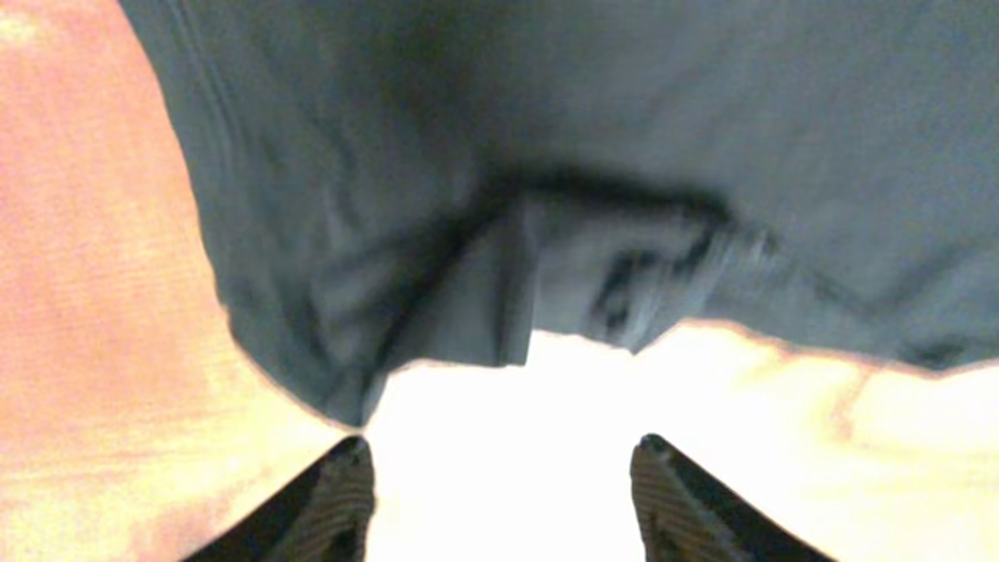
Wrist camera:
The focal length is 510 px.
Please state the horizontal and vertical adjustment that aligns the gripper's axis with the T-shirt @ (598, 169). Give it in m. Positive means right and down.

[+0.040, -0.021]

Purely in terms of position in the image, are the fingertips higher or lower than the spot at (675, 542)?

higher

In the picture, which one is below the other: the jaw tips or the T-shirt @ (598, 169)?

the jaw tips

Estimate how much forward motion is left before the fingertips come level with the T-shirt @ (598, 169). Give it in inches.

5.5

